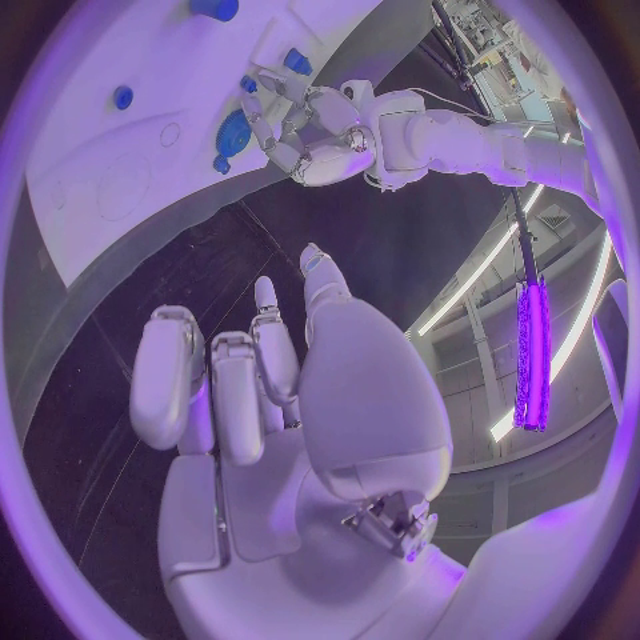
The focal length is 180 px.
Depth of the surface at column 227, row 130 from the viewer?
The surface at column 227, row 130 sits about 0.167m away.
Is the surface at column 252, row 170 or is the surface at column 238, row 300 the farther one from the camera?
The surface at column 238, row 300 sits farther back.
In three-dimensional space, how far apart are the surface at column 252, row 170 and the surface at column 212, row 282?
The distance is about 0.519m.
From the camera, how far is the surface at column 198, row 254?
Looks like 0.667m.
